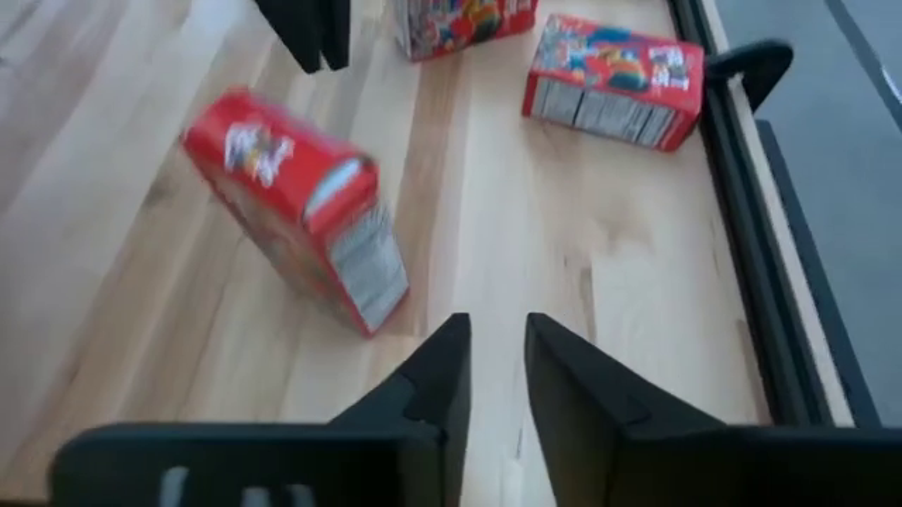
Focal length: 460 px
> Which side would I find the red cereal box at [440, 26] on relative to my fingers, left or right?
left
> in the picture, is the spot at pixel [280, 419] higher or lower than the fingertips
lower
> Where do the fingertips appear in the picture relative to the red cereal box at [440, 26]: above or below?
below
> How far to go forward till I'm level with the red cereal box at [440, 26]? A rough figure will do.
31 centimeters
